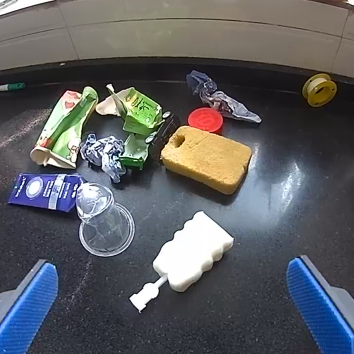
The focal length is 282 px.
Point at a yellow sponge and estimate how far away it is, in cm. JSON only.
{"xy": [205, 157], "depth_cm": 33.9}
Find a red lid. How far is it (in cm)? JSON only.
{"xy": [204, 120], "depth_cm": 38.8}
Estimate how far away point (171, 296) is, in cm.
28.9
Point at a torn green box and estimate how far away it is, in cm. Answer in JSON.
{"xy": [141, 109], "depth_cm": 38.0}
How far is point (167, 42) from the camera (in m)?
0.414
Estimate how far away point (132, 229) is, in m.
0.334
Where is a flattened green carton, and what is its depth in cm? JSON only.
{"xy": [65, 127], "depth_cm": 39.6}
